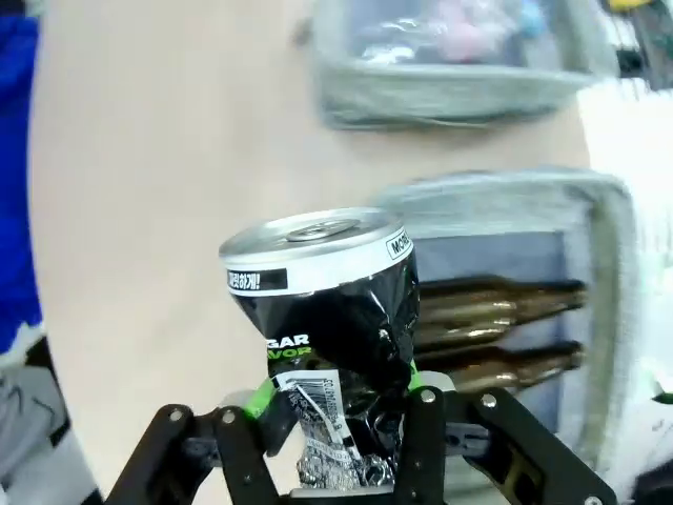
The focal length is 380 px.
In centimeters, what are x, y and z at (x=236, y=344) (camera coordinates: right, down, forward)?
(-9.2, 7.8, 33.3)

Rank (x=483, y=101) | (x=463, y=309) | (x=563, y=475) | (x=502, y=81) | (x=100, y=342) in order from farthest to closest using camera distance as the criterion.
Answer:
(x=100, y=342)
(x=463, y=309)
(x=483, y=101)
(x=502, y=81)
(x=563, y=475)

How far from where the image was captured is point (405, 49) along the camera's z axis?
297mm

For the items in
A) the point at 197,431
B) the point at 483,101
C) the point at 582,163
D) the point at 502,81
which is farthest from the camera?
the point at 582,163

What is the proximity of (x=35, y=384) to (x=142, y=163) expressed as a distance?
2.832 ft

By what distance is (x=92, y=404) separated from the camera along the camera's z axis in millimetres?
350

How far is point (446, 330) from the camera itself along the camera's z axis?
0.883 feet

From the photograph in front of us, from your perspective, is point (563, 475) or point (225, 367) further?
point (225, 367)

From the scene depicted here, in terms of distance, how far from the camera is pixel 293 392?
115 mm

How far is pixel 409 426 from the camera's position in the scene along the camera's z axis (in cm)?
9.2

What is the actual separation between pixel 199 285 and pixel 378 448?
0.861 ft

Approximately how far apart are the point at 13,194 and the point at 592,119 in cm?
63.2

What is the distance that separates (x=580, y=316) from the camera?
0.30m

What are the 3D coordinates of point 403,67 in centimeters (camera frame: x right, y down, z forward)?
(3.8, -10.8, 19.7)

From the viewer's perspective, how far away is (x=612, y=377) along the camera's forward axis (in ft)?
0.84

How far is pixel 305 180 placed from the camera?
31.7cm

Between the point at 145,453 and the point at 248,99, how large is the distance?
301 millimetres

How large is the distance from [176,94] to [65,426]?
105.0cm

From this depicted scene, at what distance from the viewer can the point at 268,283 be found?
0.10 metres

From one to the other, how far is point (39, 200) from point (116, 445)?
293mm

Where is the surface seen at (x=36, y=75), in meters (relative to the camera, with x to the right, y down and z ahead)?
(-0.368, -0.224, 0.321)

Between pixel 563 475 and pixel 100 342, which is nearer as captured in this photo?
pixel 563 475

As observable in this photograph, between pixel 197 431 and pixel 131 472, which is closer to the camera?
pixel 131 472
